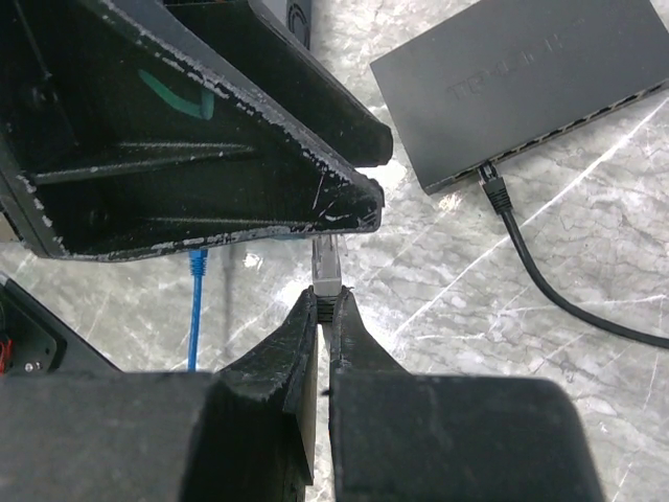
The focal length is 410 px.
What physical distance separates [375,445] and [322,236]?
102 mm

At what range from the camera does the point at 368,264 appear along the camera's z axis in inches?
12.09

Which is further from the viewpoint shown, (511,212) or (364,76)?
(364,76)

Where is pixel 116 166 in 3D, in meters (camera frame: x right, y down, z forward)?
(-0.052, -0.019, 0.093)

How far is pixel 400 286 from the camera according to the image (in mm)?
297

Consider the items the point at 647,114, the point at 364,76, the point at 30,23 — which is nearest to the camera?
the point at 30,23

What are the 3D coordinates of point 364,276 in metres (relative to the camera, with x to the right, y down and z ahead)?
(0.016, 0.021, 0.307)

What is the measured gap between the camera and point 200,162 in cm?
9.7

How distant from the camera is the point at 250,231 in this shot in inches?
4.28

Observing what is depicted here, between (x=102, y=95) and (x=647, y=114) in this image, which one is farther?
(x=647, y=114)

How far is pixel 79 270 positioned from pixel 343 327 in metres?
0.409

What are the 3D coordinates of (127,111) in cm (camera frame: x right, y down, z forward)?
(-5.0, -3.2, 9.4)

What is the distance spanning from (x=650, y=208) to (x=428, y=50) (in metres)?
0.172

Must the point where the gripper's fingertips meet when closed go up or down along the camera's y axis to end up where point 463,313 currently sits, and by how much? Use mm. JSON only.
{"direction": "down", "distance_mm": 25}

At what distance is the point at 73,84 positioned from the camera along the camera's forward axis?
9.1 centimetres

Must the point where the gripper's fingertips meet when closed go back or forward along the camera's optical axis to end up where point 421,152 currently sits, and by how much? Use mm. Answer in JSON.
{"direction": "forward", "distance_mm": 125}

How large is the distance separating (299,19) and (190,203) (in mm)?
261

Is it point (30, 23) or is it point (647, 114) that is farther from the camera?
point (647, 114)

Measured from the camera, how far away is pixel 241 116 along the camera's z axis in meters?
0.092

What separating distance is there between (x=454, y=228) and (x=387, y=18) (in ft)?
0.560

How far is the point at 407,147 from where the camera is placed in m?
0.278

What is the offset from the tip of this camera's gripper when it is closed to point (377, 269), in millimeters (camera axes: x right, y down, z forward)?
(31, -3, 155)

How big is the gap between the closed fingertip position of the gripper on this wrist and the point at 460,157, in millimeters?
161

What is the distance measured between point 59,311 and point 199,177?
0.418 meters

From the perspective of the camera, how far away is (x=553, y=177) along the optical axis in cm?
26.6

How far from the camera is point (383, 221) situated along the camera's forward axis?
1.001 ft

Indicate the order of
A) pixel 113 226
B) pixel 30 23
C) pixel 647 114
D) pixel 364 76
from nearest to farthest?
1. pixel 30 23
2. pixel 113 226
3. pixel 647 114
4. pixel 364 76
